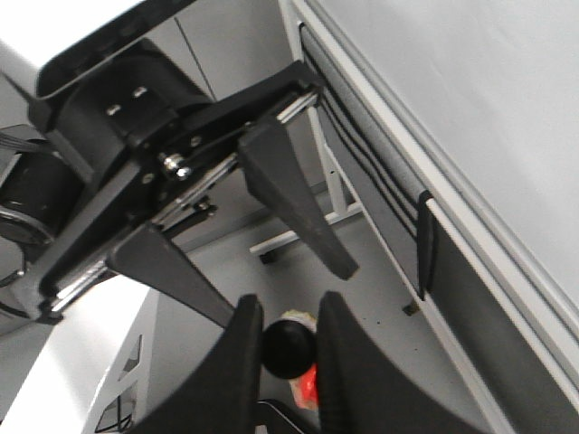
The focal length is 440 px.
Prompt: what depth is pixel <168, 70> at
Round it. Use a full sentence.
Response: In camera coordinates, pixel <168, 70> has a depth of 7 in.

Prompt: Pixel <405, 142> or pixel <487, 226>, farther from camera? Use a full sentence.
Response: Between pixel <405, 142> and pixel <487, 226>, the object deeper in the scene is pixel <405, 142>.

Prompt: Estimate how far pixel <34, 277> lies from pixel <405, 142> in the physical scene. Round it. Use a full sentence.
Response: Going straight from pixel <405, 142> to pixel <34, 277> covers 15 in.

Prompt: For my depth test, please say which of pixel <145, 317> and pixel <295, 179> is the farther object. Use a full sentence.
Response: Given pixel <145, 317> and pixel <295, 179>, the farther one from the lens is pixel <145, 317>.

